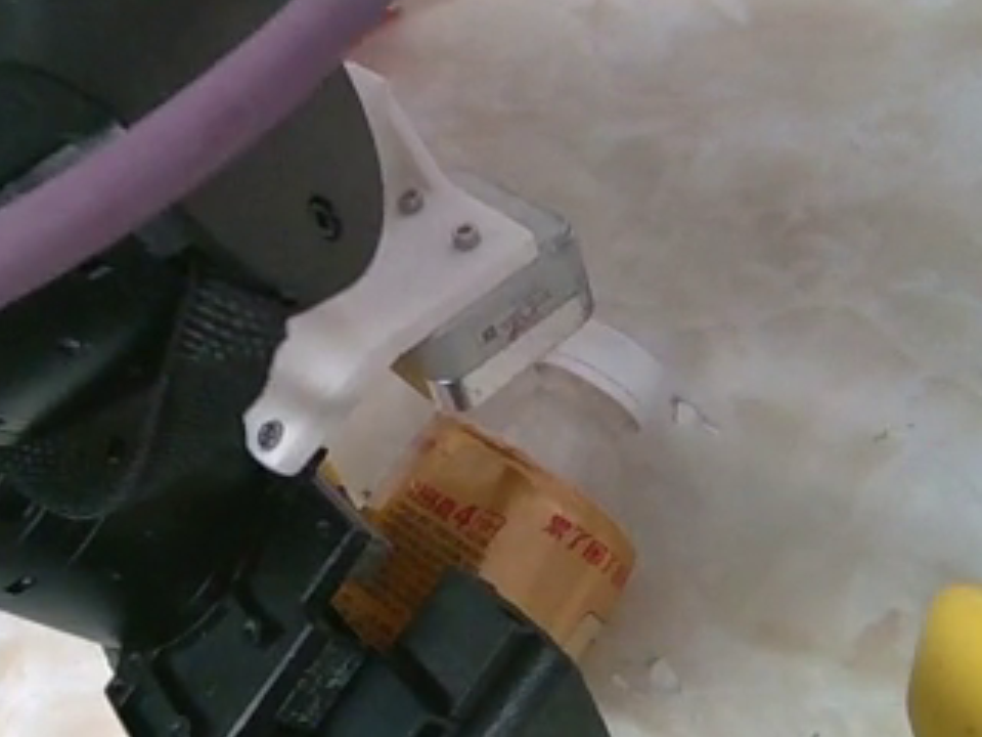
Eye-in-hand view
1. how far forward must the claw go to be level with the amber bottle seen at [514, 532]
Still 6.2 in.
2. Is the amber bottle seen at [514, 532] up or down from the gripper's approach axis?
Move the gripper down.
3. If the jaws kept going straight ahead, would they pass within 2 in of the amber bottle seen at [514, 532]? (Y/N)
N
